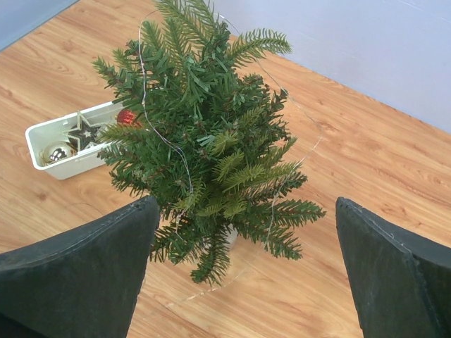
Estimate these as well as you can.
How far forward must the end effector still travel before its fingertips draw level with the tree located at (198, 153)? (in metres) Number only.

0.073

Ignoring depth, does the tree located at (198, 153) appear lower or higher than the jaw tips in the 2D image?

higher

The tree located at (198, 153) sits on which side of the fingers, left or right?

left

